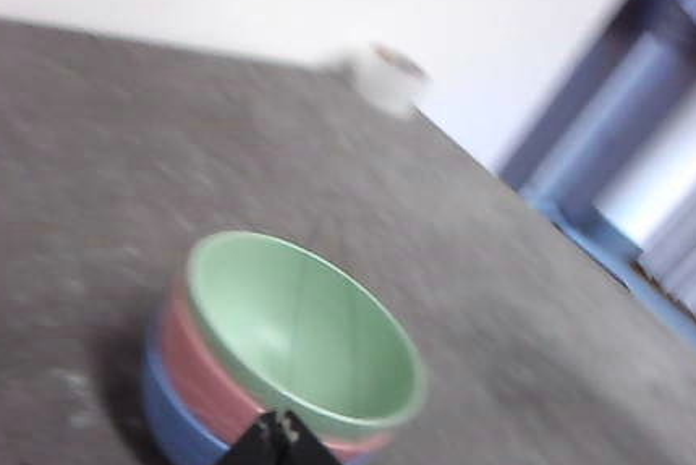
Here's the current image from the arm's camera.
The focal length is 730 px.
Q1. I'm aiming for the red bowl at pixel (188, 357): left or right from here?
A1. Left

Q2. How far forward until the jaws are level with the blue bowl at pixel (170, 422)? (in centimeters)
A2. 20.9 cm

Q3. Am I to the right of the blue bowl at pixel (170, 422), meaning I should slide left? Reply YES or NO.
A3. YES

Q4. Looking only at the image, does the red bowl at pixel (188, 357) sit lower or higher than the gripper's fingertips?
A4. Higher

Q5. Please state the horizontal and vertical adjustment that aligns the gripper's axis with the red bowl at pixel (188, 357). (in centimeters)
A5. Left 4.4 cm / down 8.7 cm

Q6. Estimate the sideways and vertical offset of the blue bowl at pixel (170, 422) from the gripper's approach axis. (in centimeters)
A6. Left 5.4 cm / down 12.1 cm

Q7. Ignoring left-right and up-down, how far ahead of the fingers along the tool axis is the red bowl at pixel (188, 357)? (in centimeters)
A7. 21.3 cm

